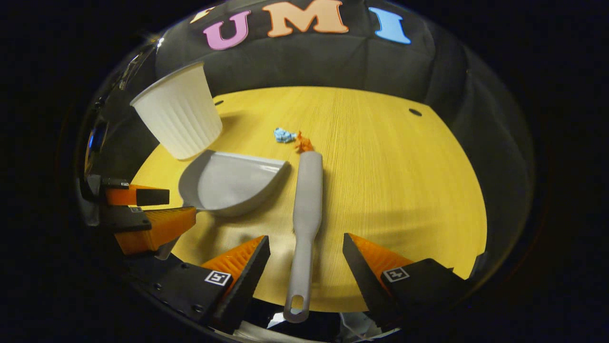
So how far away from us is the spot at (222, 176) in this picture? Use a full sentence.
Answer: From the lens, the spot at (222, 176) is about 253 mm away.
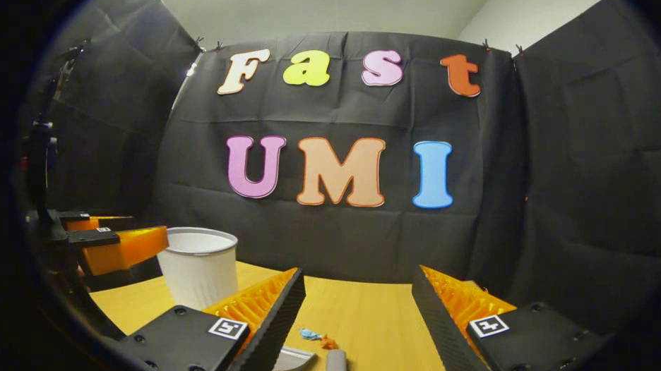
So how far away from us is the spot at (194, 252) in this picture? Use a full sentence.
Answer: From the lens, the spot at (194, 252) is about 367 mm away.
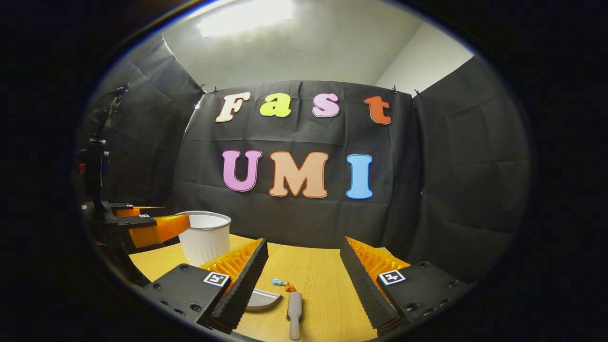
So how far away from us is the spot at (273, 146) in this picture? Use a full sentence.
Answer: From the lens, the spot at (273, 146) is about 920 mm away.
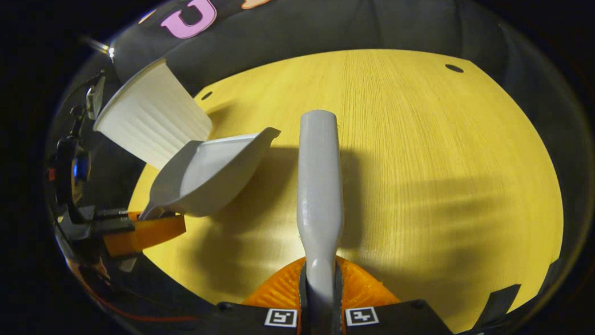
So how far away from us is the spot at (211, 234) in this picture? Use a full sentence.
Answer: From the lens, the spot at (211, 234) is about 220 mm away.
